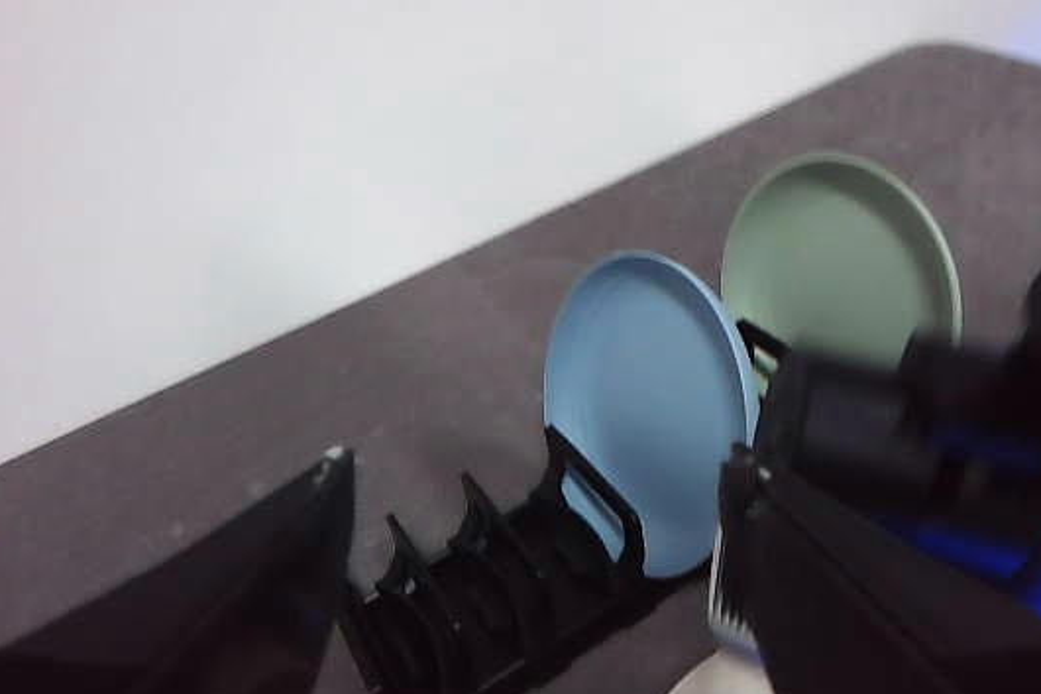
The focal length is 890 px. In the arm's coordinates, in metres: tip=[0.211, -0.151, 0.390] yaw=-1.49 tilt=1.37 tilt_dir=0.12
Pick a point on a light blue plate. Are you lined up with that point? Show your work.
Light blue plate: at (653, 404)
Where the gripper would land if it went straight down: below the picture
Gap right in the picture: about 0.019 m
Gap up in the picture: about 0.343 m
Picture right, in the arm's axes = (cos(yaw), sin(yaw)) = (cos(-1.49), sin(-1.49)) = (0.081, -0.997)
Picture up, in the arm's axes = (-sin(yaw), cos(yaw)) = (0.997, 0.081)
Move = gap right * picture right + gap up * picture up = 0.019 * (0.081, -0.997) + 0.343 * (0.997, 0.081) = (0.344, 0.009) m
Goal = tip + move = (0.211, -0.151) + (0.344, 0.009) = (0.555, -0.142) m
Length of the move = sqrt(0.344^2 + 0.009^2) = 0.344 m
Lined up (within 0.02 m)? 0.344 >= 0.02, so no
